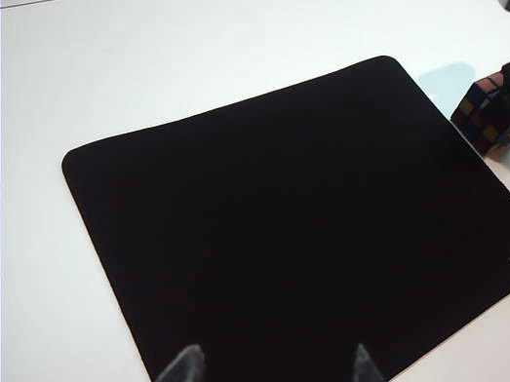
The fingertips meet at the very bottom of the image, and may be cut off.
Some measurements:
Operator: Is the target, the cube @ 481,115, left or right of where the fingers are?
Robot: right
Operator: what's the forward distance to the cube @ 481,115 from the fingertips along the gripper's axis
Robot: 368 millimetres
